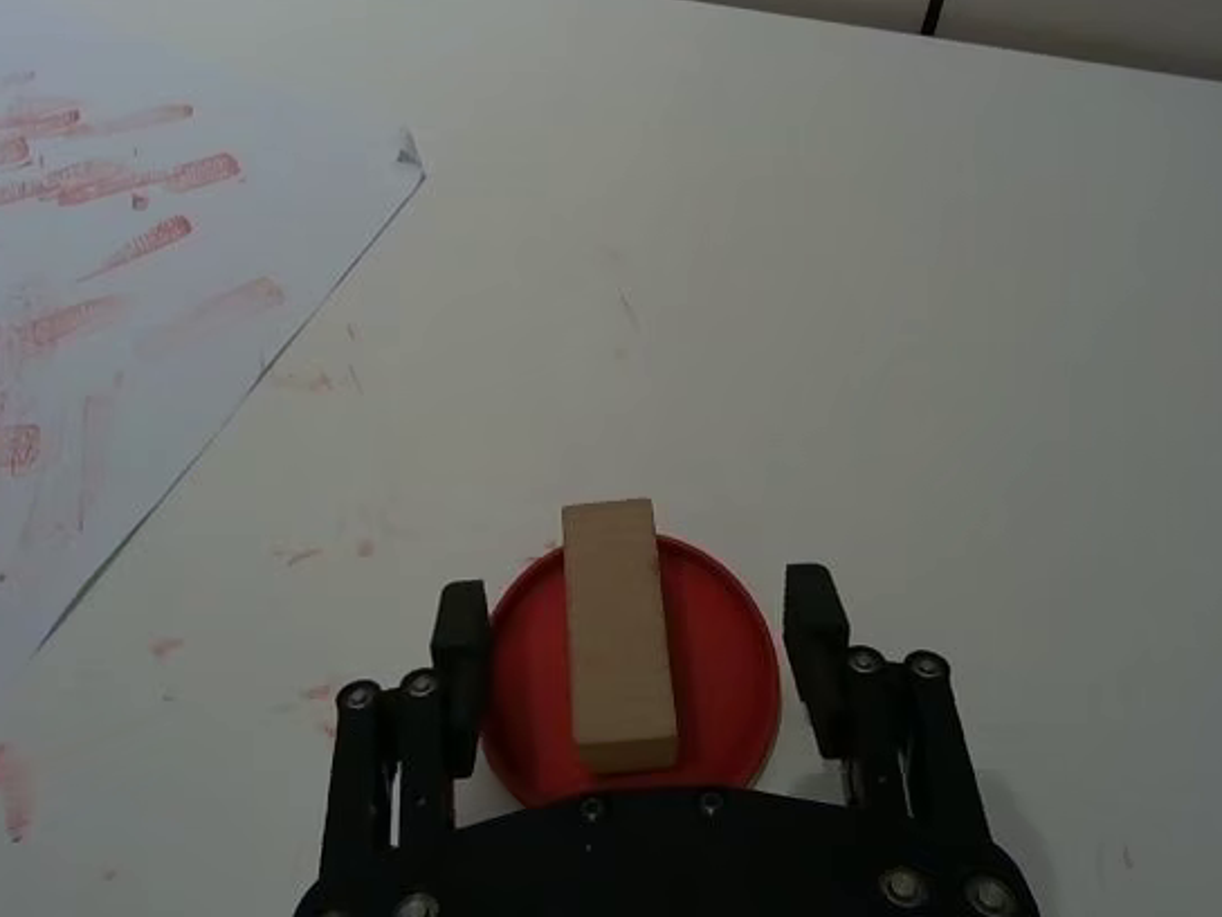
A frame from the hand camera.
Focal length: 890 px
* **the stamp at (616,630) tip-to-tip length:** 5.3 cm
